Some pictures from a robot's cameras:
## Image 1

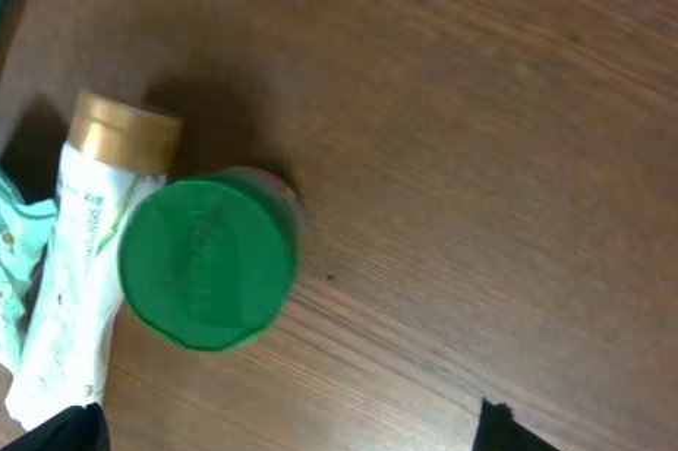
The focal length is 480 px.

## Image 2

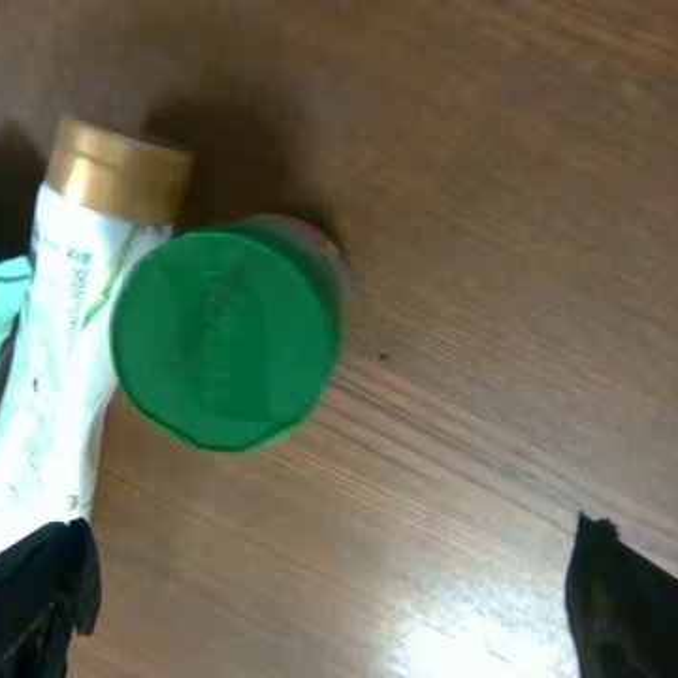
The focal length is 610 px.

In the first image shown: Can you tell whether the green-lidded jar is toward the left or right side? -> Left.
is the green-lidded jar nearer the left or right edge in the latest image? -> Left.
